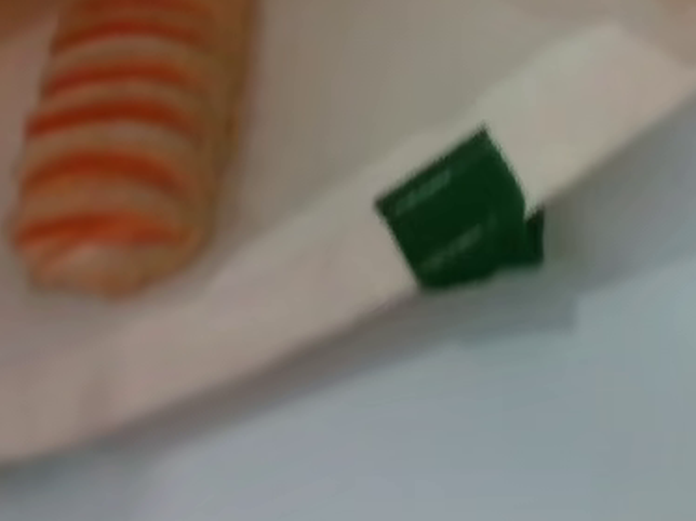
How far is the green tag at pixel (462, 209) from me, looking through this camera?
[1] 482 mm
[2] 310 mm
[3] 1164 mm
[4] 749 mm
2

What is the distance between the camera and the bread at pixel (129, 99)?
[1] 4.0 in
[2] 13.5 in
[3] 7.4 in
2

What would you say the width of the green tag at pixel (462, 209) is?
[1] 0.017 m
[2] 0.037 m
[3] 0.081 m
2

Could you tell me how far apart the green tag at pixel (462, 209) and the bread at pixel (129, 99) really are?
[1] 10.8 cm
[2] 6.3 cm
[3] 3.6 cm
1

